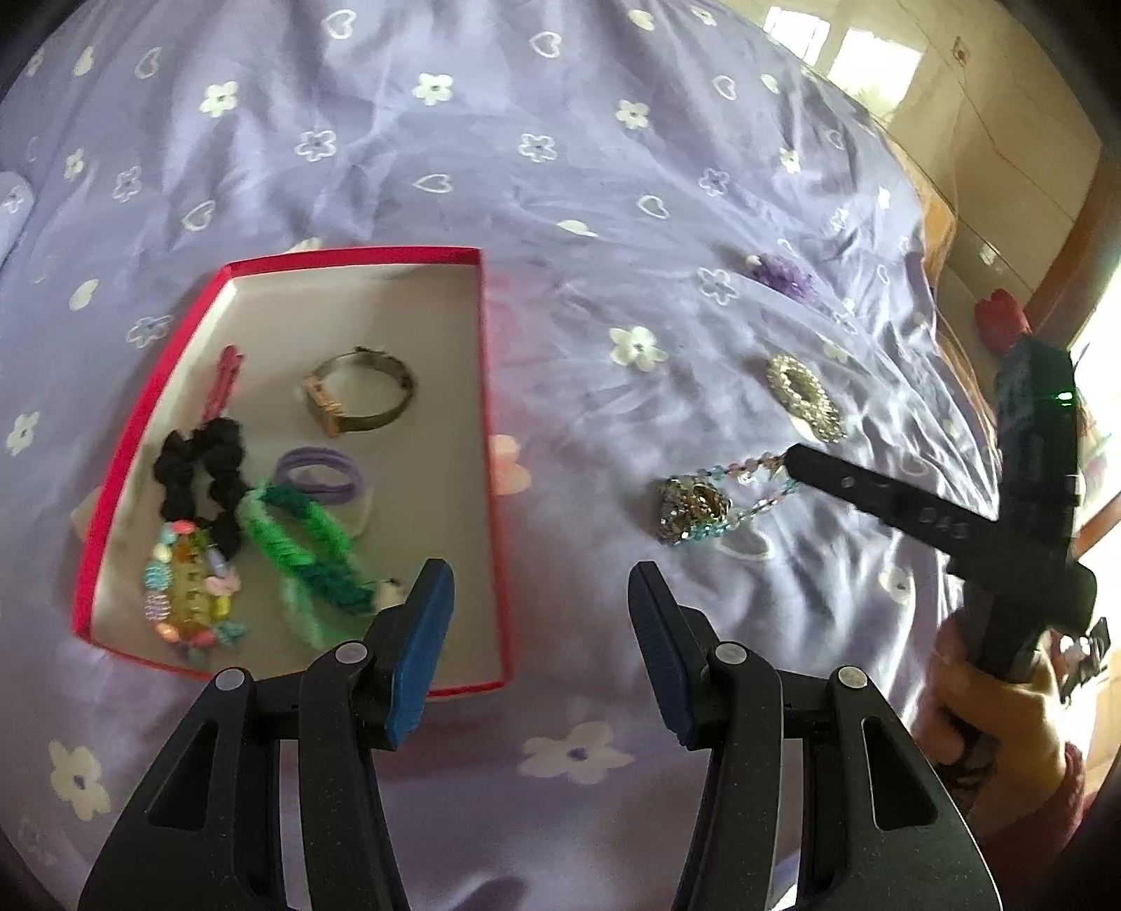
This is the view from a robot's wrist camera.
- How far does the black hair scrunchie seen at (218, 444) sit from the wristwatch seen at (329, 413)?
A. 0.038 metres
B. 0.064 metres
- B. 0.064 metres
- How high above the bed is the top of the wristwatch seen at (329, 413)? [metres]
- 0.017 metres
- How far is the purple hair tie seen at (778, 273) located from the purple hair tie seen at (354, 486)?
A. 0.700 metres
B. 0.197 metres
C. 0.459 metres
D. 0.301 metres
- C. 0.459 metres
